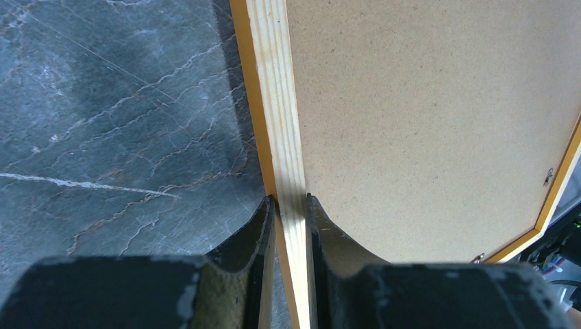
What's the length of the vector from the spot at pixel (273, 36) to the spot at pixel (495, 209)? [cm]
28.2
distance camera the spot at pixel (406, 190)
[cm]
20.3
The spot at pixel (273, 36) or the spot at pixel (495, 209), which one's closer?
spot at pixel (273, 36)
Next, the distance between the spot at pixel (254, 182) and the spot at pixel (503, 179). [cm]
23.8
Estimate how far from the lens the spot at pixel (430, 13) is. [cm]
15.1
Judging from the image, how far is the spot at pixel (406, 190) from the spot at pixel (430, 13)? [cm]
10.9
